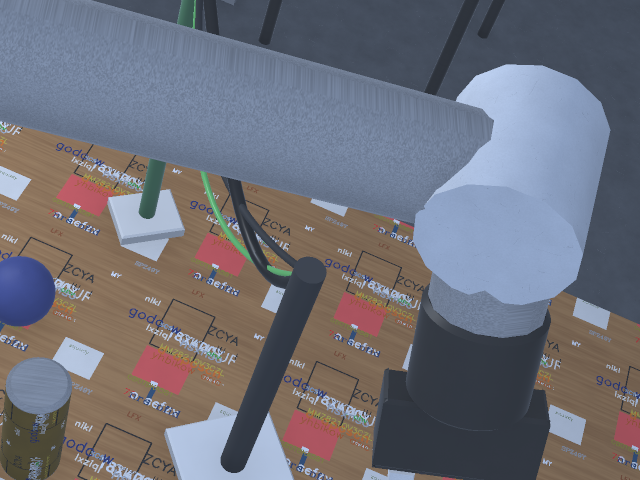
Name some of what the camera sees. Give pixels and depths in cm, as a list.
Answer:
- ball (24, 291): 112.7 cm

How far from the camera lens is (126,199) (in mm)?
1278

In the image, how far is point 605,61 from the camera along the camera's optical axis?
289.8cm

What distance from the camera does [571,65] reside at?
2.86 meters

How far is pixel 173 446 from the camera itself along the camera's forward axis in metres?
1.12

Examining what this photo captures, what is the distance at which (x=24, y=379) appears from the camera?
0.99m

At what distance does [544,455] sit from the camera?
4.037 feet

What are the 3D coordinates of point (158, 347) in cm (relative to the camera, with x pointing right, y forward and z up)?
(-15.8, 119.7, -10.5)

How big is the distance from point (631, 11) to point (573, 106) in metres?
2.60

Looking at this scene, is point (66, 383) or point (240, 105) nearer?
point (240, 105)

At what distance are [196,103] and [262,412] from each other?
21.56 inches

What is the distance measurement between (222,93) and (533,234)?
15.4 cm

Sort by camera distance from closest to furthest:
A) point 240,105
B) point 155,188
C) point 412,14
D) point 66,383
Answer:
point 240,105 → point 66,383 → point 155,188 → point 412,14

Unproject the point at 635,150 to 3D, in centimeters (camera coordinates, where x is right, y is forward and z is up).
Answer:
(70.7, 273.4, 20.0)

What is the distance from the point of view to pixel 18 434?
101.2 cm

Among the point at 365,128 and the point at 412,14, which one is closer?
the point at 365,128

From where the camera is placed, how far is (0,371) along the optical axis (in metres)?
1.14

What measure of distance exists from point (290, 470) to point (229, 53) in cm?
66.9
